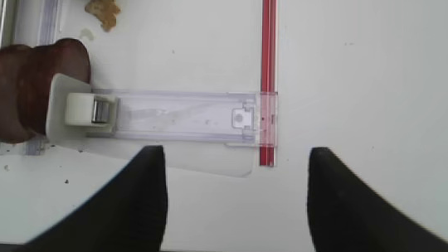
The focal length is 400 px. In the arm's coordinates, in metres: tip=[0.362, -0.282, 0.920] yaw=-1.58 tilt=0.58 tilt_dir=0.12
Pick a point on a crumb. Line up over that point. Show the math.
Crumb: pixel (103, 11)
Going straight down, the gripper lands at: (254, 160)
Offset right in the picture ≈ -0.112 m
Offset up in the picture ≈ 0.108 m
Picture right, in the arm's axes = (cos(yaw), sin(yaw)) = (cos(-1.58), sin(-1.58)) = (-0.009, -1.000)
Picture up, in the arm's axes = (-sin(yaw), cos(yaw)) = (1.000, -0.009)
Move = offset right × picture right + offset up × picture up = -0.112 × (-0.009, -1.000) + 0.108 × (1.000, -0.009) = (0.109, 0.111) m
Goal = tip + move = (0.362, -0.282) + (0.109, 0.111) = (0.471, -0.171) m
Distance to move = √(0.109² + 0.111²) = 0.156 m
Lined up before moving (within 0.02 m)? 0.156 ≥ 0.02, so no
